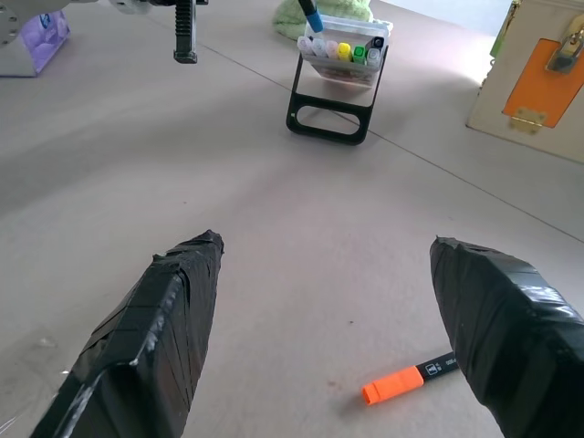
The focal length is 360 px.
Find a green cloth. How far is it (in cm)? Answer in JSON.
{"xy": [288, 22], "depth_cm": 49.1}
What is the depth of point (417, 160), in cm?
33.1
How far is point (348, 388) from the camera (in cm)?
19.2
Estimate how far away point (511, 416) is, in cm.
6.5
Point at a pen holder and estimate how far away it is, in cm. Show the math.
Position in the image: (356, 32)
Opposite edges: (324, 139), (350, 20)
Span in the image = √((350 - 324)² + (139 - 20)²) = 122 px
Actual span ≈ 10.1 cm
Depth = focal length × actual span / span in the image = 360 × 10.1 / 122 = 29.8 cm
